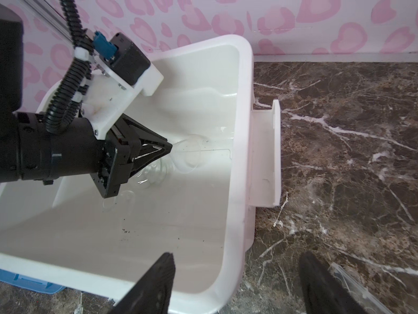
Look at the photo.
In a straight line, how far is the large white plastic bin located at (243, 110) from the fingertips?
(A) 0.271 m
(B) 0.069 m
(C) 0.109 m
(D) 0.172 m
C
